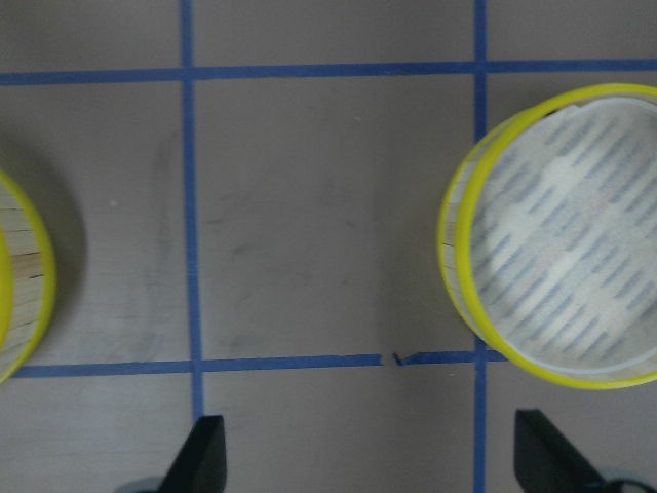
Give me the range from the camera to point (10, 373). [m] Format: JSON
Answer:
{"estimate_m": 0.376}
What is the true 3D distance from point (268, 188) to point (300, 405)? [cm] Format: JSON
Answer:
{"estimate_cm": 18.3}
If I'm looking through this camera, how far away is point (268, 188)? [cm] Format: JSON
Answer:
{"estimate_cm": 38.5}
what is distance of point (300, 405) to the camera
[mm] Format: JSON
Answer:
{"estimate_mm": 399}
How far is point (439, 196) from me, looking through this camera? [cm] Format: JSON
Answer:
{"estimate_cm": 39.1}
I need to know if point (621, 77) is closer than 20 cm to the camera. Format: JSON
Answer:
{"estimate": false}
